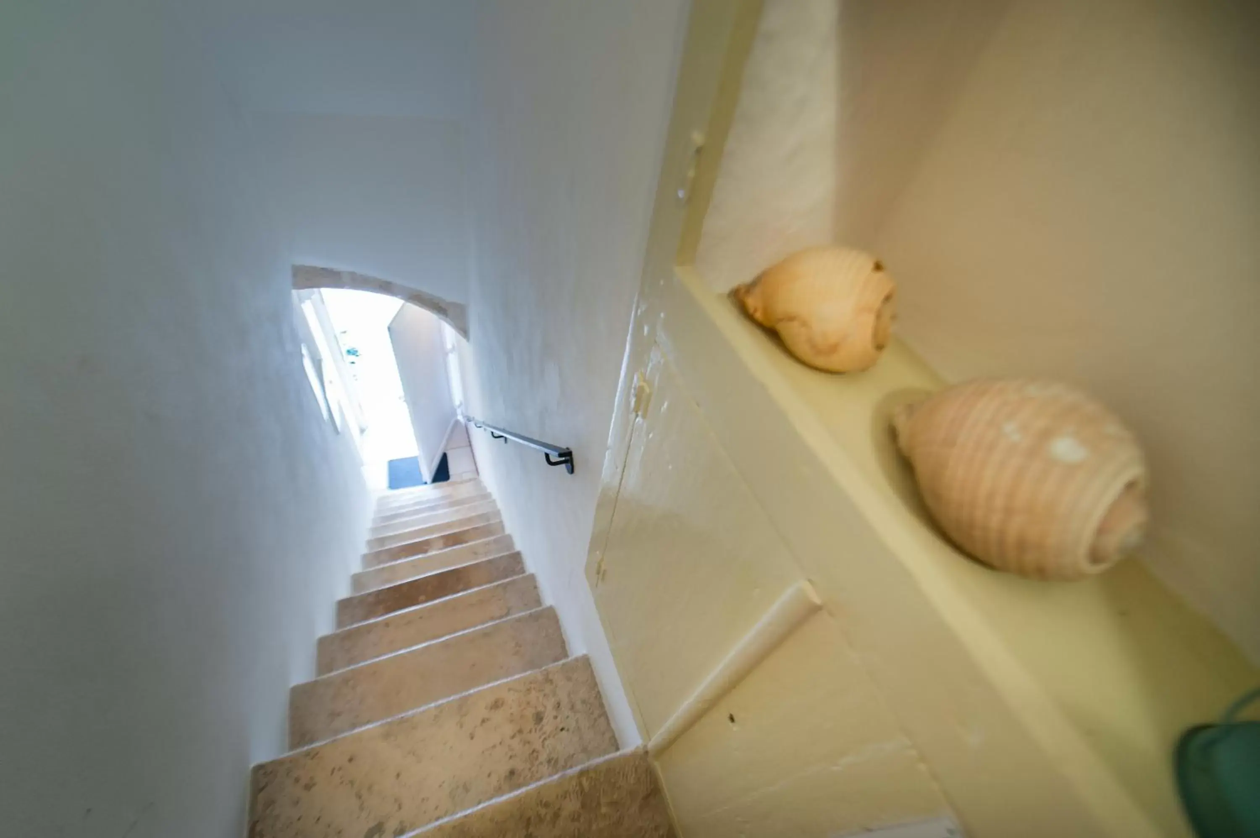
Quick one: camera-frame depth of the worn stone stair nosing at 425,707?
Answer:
Roughly 152.1 centimeters.
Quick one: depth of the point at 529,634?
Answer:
Roughly 184.7 centimeters.
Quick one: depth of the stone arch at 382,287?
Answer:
Roughly 272.8 centimeters.
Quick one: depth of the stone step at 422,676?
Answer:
Roughly 175.4 centimeters.
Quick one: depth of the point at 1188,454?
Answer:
Roughly 62.6 centimeters.
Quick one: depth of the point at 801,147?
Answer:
Roughly 76.4 centimeters.
